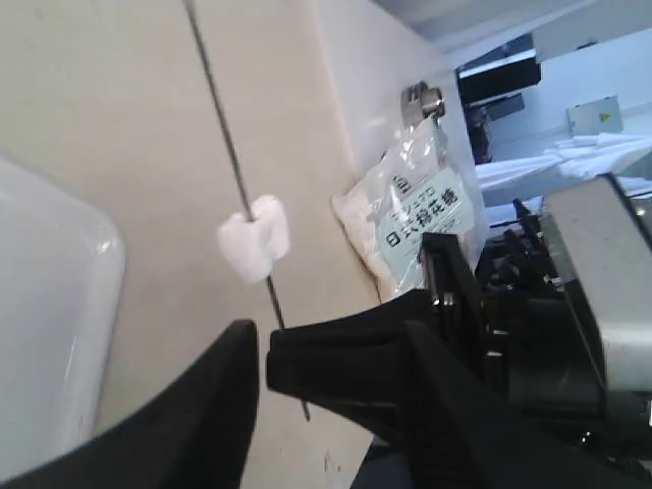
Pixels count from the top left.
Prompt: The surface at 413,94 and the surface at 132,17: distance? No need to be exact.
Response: ~84 centimetres.

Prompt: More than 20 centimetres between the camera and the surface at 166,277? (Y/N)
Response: Y.

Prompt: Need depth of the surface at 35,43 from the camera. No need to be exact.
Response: ~33 centimetres.

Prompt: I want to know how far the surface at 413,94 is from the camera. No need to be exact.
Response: ~116 centimetres.

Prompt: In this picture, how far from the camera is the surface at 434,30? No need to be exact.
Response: ~170 centimetres.

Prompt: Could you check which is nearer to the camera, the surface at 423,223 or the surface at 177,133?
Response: The surface at 177,133.

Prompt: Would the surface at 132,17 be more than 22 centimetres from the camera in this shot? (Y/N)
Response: Y.

